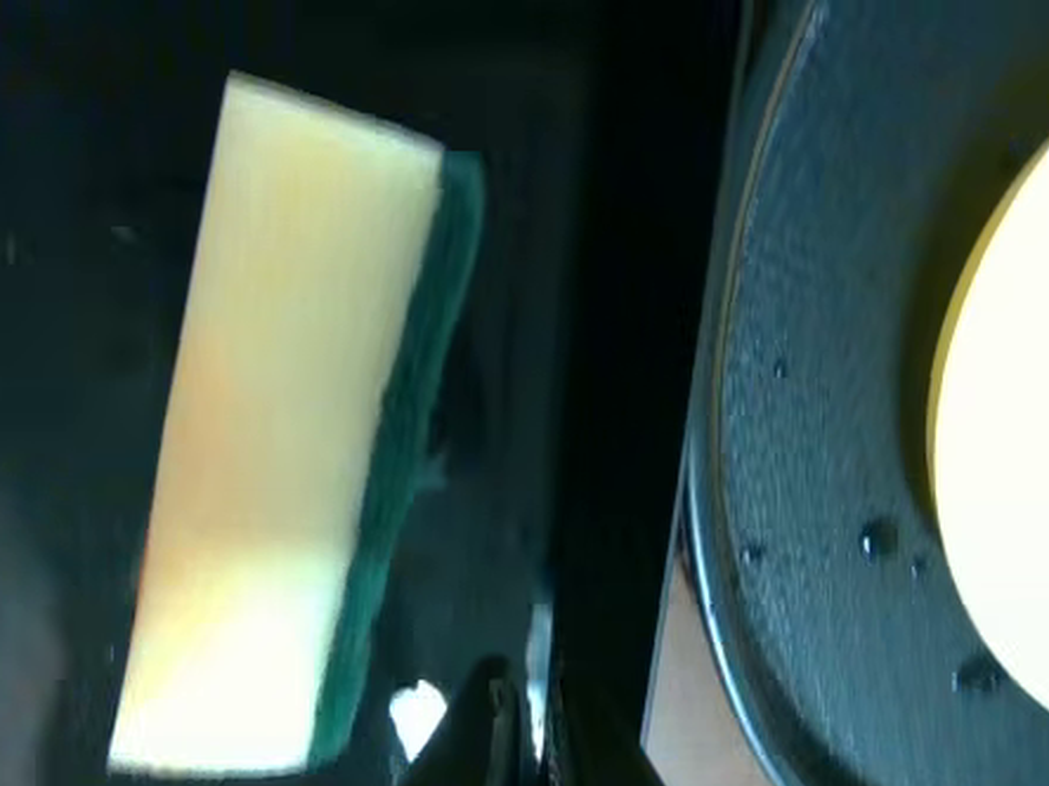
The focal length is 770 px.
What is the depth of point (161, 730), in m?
0.16
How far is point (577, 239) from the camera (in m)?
0.15
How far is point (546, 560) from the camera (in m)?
0.17
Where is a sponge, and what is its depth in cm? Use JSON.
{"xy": [346, 204], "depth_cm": 14.3}
